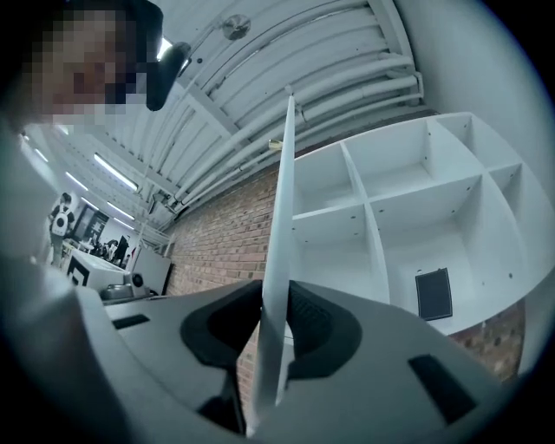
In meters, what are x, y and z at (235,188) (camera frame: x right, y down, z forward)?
(-0.514, -0.374, 1.548)

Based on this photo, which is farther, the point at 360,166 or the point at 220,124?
the point at 220,124

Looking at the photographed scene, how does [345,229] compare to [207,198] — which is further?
[207,198]

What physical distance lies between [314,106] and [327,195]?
780mm

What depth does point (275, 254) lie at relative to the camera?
0.101 m

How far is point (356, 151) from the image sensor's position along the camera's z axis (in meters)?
0.467

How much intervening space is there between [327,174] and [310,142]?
2.288 feet

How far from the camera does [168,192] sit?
7.140 feet

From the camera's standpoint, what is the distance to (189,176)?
2.037 metres

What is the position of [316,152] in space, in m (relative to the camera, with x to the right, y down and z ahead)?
(0.168, -0.283, 0.507)

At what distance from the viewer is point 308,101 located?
78.2cm

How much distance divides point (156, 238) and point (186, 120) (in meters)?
2.474

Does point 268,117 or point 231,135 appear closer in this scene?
point 268,117

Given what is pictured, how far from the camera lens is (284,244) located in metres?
0.104

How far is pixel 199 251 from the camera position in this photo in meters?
1.316

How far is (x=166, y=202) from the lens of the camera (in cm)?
249.2

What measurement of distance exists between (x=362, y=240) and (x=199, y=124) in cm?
196.3
